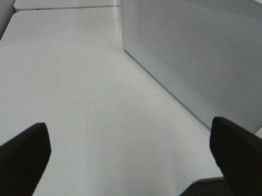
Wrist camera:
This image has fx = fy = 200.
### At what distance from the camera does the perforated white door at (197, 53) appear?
The depth is 32.6 centimetres.

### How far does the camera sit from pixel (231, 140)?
I'd estimate 10.1 centimetres.

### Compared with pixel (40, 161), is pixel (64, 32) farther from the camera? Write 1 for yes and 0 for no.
1

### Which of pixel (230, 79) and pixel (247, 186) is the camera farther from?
Pixel (230, 79) lies farther out.

